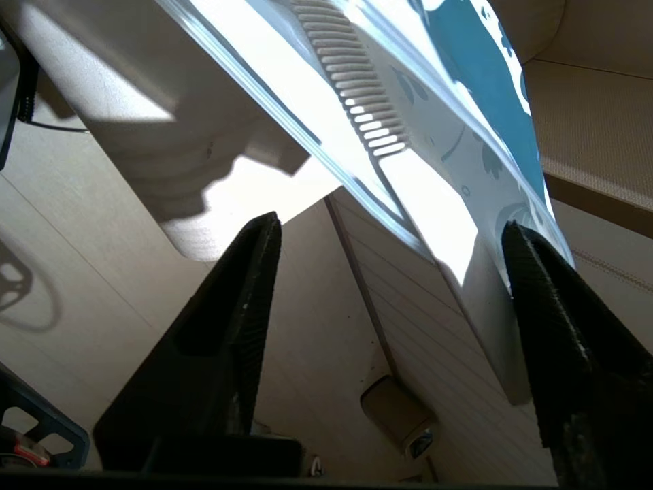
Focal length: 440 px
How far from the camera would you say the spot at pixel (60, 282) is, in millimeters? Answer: ~993 millimeters
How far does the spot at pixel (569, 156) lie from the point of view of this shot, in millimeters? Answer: ~264 millimeters
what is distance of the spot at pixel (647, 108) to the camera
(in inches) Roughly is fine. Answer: ~11 inches
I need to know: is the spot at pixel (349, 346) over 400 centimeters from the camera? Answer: no
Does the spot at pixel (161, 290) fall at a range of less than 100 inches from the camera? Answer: yes
